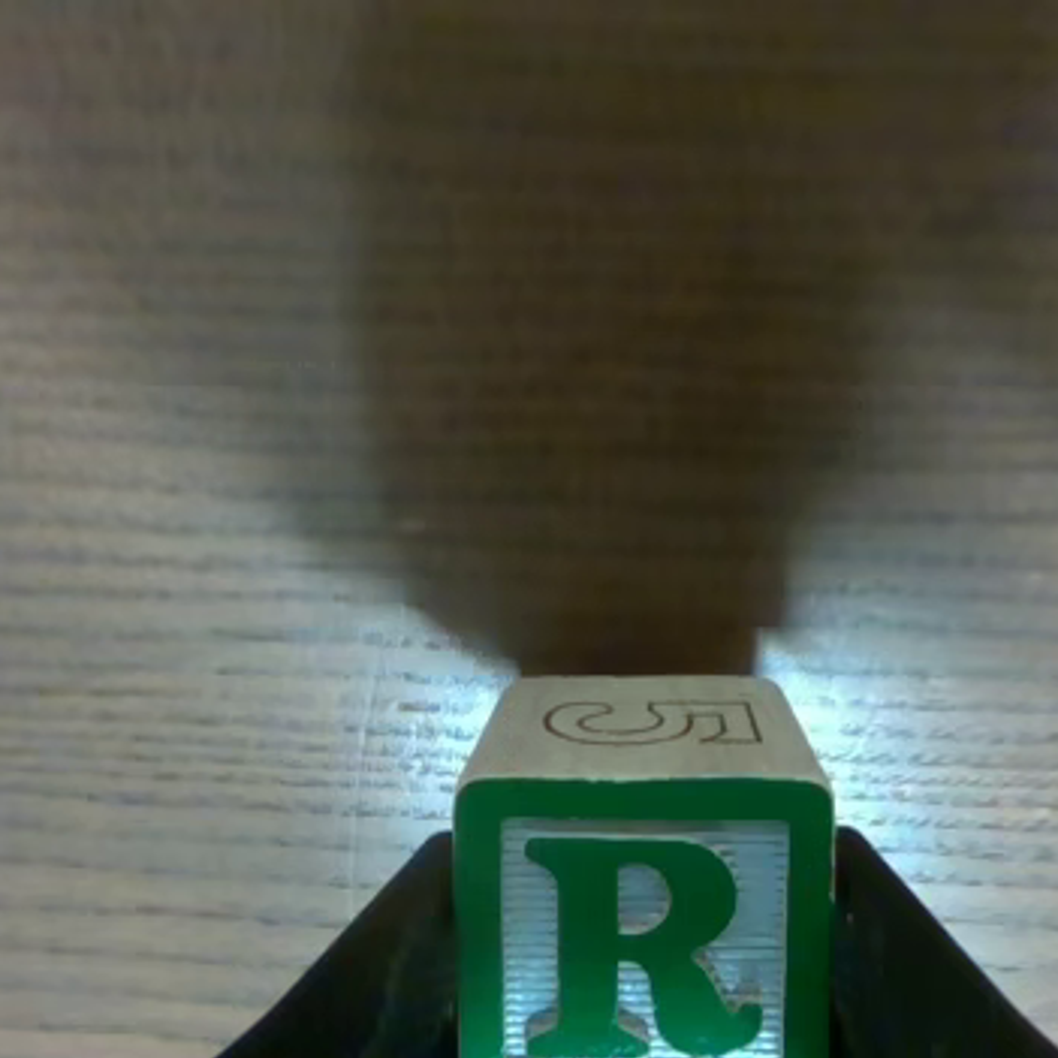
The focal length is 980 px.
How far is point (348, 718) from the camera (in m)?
0.119
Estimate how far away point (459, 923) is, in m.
0.077
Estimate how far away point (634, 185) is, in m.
0.097
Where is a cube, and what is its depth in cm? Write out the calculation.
Position in the image: (640, 860)
Edge pixels: (456, 881), (830, 881)
Apparent size = 830 - 456 = 374 px
Actual size ~ 2.9 cm
Distance from the camera = focal length * actual size / apparent size = 980 * 2.9 / 374 = 7.6 cm
